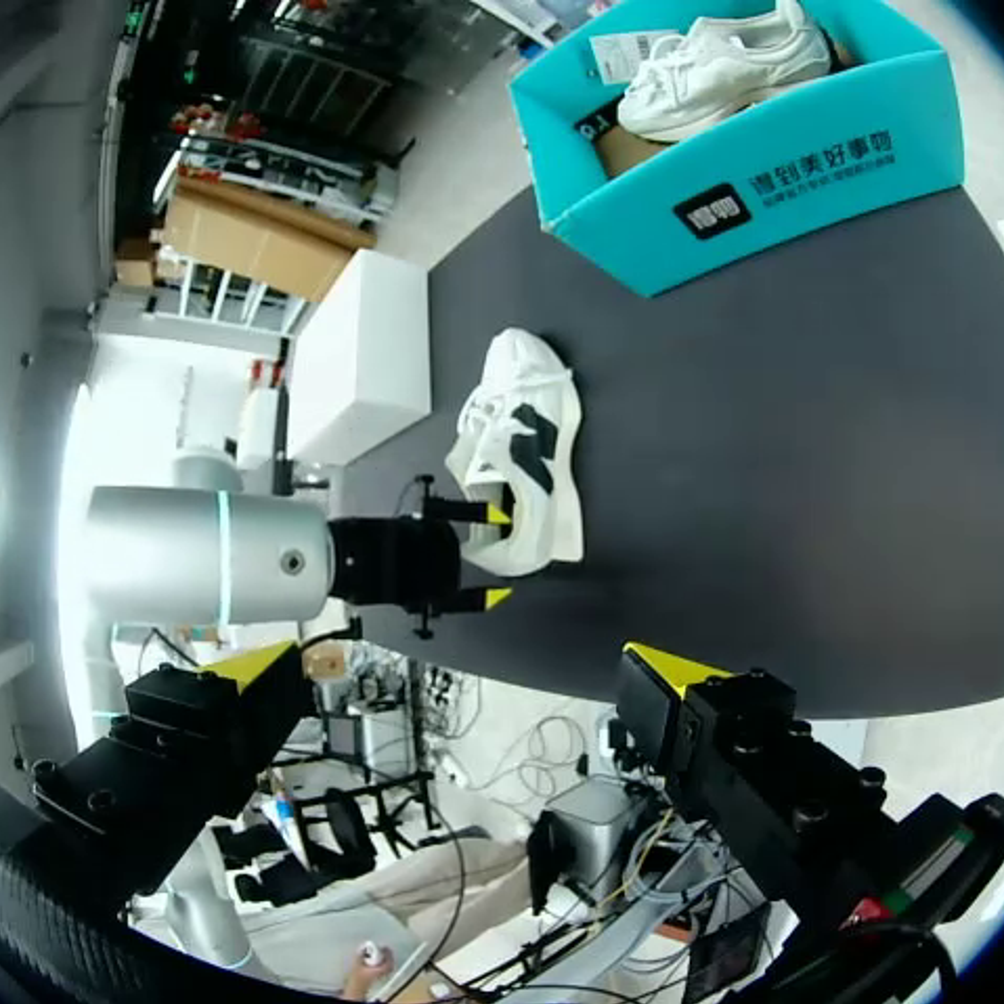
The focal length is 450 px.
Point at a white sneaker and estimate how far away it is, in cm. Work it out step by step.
Location: (518, 420)
Opposite edges: (449, 453), (571, 451)
Apparent size = √((571 − 449)² + (453 − 451)²) = 122 px
Actual size ≈ 13.4 cm
Distance = focal length × actual size ÷ apparent size = 450 × 13.4 ÷ 122 = 49.4 cm
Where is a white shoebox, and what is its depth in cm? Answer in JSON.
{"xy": [361, 355], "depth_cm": 65.3}
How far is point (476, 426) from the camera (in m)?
0.47
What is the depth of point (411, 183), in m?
2.71
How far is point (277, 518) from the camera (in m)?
0.29
